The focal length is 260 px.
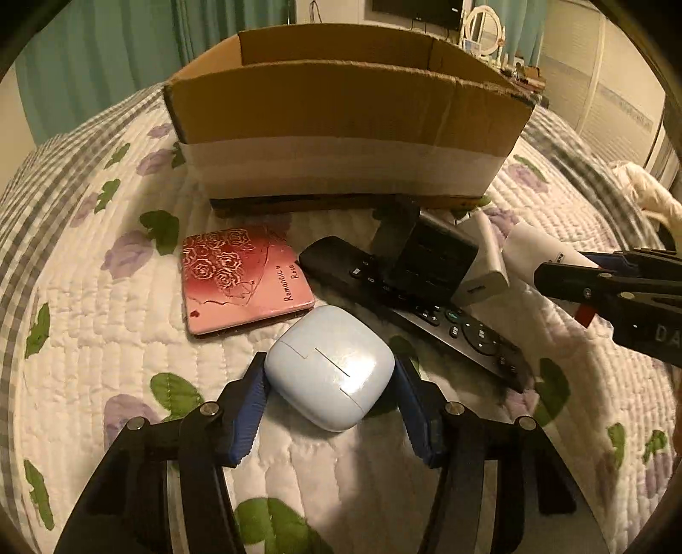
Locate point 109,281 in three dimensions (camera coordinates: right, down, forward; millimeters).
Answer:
(-141, -7, 123)

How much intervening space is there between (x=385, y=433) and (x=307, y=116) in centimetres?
15.8

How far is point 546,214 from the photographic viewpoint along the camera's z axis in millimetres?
173

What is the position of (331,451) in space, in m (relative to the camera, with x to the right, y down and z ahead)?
(0.000, 0.070, 0.100)

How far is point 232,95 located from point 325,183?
80mm

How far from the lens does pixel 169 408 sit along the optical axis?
10.0cm

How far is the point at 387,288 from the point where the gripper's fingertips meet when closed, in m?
0.048

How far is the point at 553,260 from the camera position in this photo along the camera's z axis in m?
0.108

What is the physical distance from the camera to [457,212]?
7.55 inches

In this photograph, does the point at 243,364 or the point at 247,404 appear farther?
the point at 243,364

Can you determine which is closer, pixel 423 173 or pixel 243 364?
pixel 243 364

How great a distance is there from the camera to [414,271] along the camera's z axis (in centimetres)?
11.9

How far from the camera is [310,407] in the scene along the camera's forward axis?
0.300 ft

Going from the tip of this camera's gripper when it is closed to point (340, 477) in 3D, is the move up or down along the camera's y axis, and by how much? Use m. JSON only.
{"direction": "down", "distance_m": 0.045}

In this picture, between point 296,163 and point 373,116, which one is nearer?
point 373,116

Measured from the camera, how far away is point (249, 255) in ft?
0.482

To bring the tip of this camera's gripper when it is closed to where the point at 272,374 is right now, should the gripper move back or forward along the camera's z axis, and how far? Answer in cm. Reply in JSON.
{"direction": "back", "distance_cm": 3.4}

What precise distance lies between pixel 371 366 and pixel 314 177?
115mm

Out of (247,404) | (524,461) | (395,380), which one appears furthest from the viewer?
(395,380)

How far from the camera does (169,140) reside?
0.215m

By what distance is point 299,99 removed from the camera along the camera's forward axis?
0.333 ft

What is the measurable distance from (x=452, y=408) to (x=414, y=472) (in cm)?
4.7

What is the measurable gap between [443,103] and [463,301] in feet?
0.374

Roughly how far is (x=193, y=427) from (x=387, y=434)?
0.083 meters

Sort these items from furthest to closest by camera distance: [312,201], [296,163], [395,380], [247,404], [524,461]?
[312,201]
[296,163]
[395,380]
[247,404]
[524,461]

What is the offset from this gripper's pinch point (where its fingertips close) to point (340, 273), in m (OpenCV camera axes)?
(0.005, -0.045, 0.013)

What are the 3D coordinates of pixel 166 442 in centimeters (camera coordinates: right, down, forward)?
(-5.1, 4.7, 6.0)
